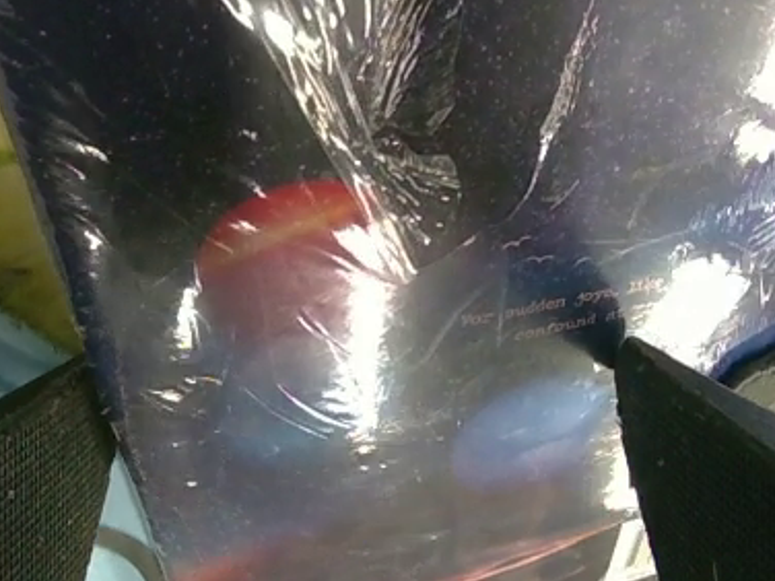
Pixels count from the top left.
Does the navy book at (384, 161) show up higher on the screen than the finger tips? Yes
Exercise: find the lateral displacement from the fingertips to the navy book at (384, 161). Right by 3 millimetres
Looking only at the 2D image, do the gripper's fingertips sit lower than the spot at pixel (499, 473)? No
